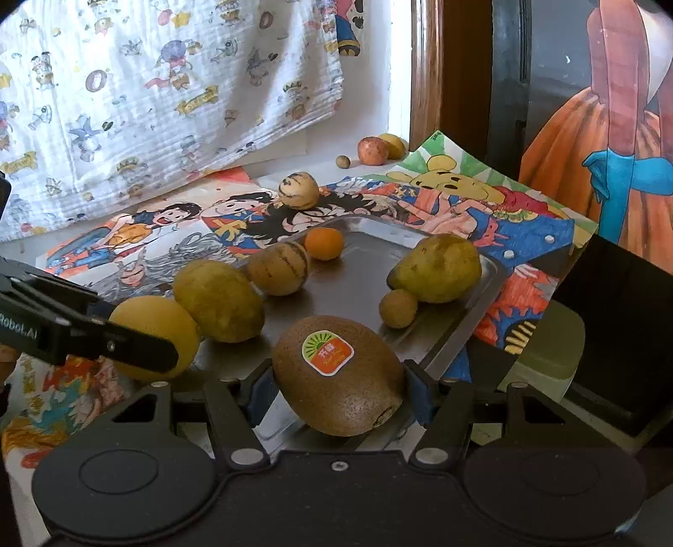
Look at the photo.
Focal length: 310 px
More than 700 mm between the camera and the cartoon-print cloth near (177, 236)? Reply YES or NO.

NO

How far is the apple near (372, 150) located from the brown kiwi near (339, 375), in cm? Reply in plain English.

Straight-line distance, the apple near (372, 150) to the brown kiwi near (339, 375): 55.3 cm.

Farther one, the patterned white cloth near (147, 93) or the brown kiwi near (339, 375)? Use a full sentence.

Comparing the patterned white cloth near (147, 93) with the brown kiwi near (339, 375), the object at greater depth is the patterned white cloth.

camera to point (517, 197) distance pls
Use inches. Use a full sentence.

The camera sees point (517, 197) at a depth of 18.1 in.

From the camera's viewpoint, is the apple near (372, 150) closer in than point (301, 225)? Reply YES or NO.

NO

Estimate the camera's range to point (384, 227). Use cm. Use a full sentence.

In this image, the depth of point (384, 227) is roughly 34.1 cm.

